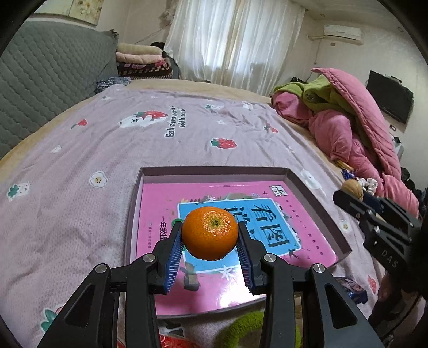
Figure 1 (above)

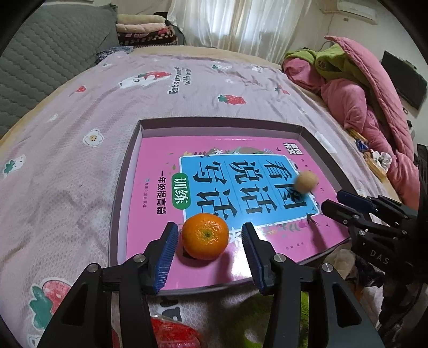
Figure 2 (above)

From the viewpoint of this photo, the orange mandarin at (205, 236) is 4.7 inches away.
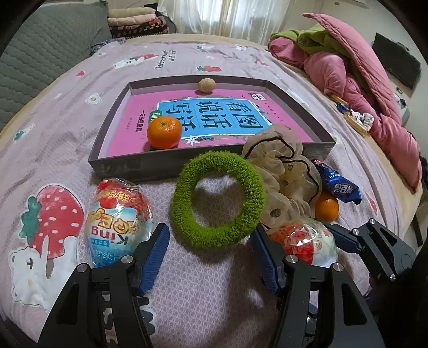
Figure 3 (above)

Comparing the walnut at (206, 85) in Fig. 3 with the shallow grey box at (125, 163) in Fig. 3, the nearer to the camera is the shallow grey box.
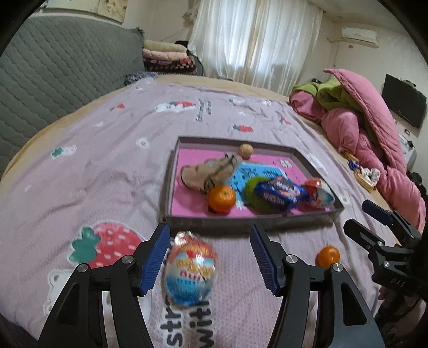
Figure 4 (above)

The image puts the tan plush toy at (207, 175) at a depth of 8.5 inches.
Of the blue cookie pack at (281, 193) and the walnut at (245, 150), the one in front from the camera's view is the blue cookie pack.
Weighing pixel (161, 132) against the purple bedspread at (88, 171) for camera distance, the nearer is the purple bedspread at (88, 171).
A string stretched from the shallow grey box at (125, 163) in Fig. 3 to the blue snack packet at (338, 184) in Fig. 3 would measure 8.3 inches.
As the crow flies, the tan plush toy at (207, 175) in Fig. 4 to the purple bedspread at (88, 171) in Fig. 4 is 9.2 inches.
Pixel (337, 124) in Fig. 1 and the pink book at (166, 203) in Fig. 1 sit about 27.4 inches from each other.
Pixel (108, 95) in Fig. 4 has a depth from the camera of 26.8 inches.
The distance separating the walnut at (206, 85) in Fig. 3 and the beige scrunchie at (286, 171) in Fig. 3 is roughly 8.9 inches.
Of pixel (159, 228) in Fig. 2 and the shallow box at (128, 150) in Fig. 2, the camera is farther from the shallow box at (128, 150) in Fig. 2.
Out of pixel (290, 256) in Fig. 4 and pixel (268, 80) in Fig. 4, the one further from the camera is pixel (268, 80) in Fig. 4.
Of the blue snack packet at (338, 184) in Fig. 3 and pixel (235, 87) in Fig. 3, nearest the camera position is the blue snack packet at (338, 184) in Fig. 3.
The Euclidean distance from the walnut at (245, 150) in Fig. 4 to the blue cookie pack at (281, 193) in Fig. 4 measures 6.5 inches.
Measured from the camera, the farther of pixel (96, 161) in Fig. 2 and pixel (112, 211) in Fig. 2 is pixel (96, 161) in Fig. 2.
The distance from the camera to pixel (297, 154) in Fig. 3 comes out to 5.2 inches.
